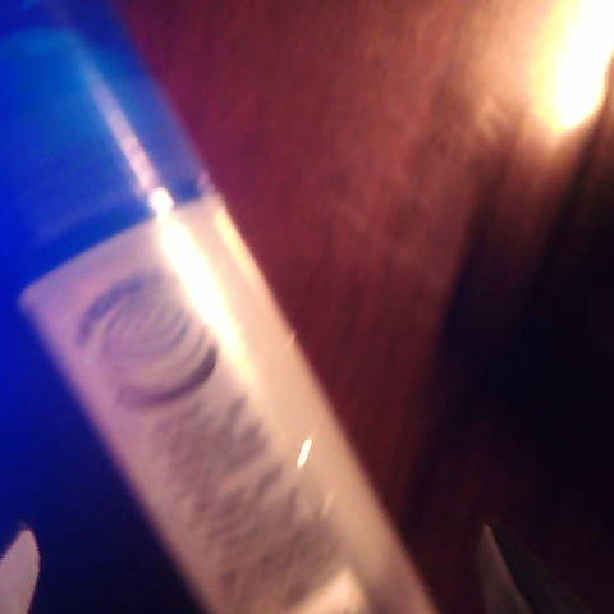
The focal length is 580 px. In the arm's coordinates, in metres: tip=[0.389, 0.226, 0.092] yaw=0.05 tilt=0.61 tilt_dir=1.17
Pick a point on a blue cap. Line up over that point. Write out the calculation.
Blue cap: at (63, 134)
Where the gripper would land: (256, 527)
Offset right in the image: about -0.030 m
Offset up in the image: about 0.064 m
Image right, in the arm's axes = (cos(yaw), sin(yaw)) = (cos(0.05), sin(0.05)) = (0.999, 0.050)
Image up, in the arm's axes = (-sin(yaw), cos(yaw)) = (-0.050, 0.999)
Move = offset right * image right + offset up * image up = -0.030 * (0.999, 0.050) + 0.064 * (-0.050, 0.999) = (-0.033, 0.062) m
Goal = tip + move = (0.389, 0.226) + (-0.033, 0.062) = (0.356, 0.288) m
Distance to move = sqrt((-0.033)^2 + 0.062^2) = 0.070 m
Lined up to begin with (within 0.02 m)? 0.070 >= 0.02, so no
